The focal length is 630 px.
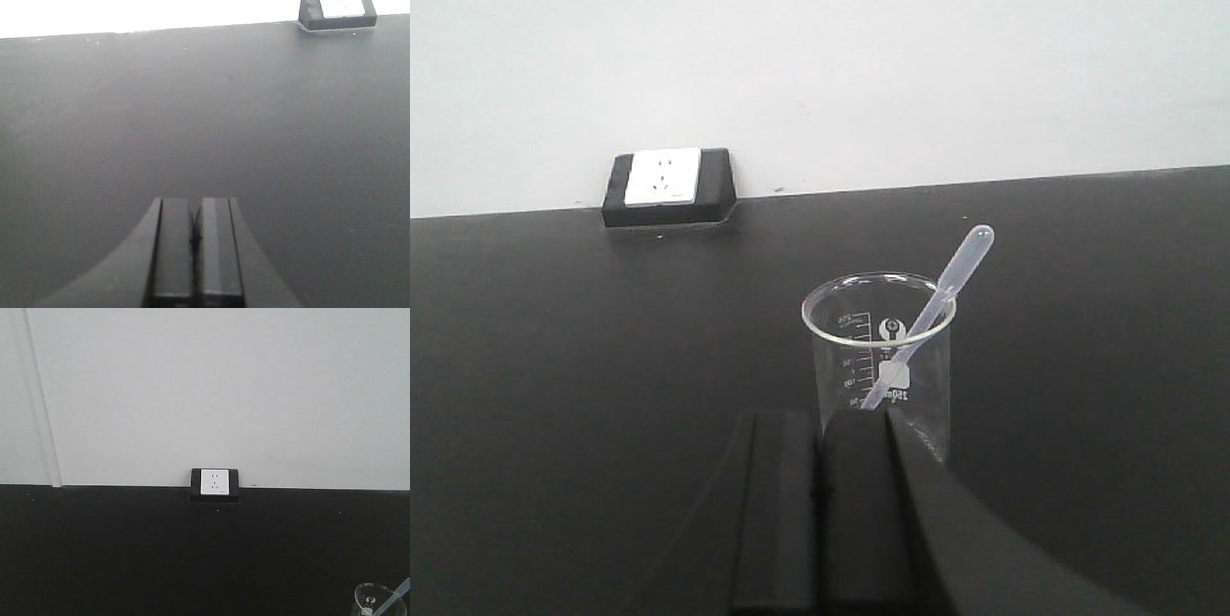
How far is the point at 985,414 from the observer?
36.7 cm

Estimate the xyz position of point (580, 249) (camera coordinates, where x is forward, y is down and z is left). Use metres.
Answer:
(0.702, -0.043, 0.264)

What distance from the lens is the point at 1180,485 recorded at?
0.305 meters

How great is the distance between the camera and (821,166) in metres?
0.809

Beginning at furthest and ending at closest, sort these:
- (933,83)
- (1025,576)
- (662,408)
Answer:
1. (933,83)
2. (662,408)
3. (1025,576)

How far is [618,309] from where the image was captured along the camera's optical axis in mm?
553

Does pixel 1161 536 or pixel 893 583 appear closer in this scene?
pixel 893 583

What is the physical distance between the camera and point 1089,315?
1.524 feet

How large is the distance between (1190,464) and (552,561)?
1.029ft

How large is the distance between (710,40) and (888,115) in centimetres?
23.0

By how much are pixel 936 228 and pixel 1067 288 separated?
183mm

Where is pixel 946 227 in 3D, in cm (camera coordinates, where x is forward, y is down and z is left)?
(66.1, -6.4, -13.3)

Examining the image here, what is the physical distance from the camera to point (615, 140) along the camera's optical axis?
0.812 metres

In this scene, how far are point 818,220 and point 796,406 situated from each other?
0.363m

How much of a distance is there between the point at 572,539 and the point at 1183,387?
34.7cm

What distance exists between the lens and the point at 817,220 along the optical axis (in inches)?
28.50

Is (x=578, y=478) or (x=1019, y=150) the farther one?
(x=1019, y=150)

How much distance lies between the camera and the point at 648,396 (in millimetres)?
422

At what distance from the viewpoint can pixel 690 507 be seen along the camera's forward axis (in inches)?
12.76

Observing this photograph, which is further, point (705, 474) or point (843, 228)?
point (843, 228)

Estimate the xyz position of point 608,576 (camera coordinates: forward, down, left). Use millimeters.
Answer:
(286, 130, 94)

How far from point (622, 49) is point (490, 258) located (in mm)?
290

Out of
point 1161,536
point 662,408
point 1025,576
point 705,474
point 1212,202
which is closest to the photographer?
point 1025,576
